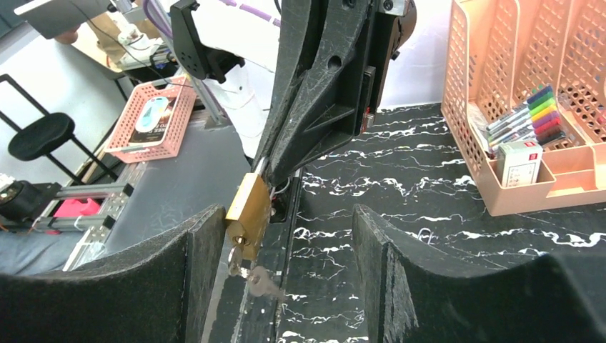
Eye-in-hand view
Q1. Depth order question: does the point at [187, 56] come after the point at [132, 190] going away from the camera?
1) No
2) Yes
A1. 1)

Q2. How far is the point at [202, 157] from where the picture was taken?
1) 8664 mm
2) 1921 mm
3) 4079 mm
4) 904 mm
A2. 4)

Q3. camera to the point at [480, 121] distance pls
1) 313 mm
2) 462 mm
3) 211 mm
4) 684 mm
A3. 4)

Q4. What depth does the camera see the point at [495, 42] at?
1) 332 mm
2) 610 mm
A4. 2)

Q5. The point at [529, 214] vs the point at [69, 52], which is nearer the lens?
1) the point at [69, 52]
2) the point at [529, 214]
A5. 2)

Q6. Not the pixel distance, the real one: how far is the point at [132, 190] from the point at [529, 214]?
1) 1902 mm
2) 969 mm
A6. 2)

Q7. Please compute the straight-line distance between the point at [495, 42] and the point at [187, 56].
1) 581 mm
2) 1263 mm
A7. 1)

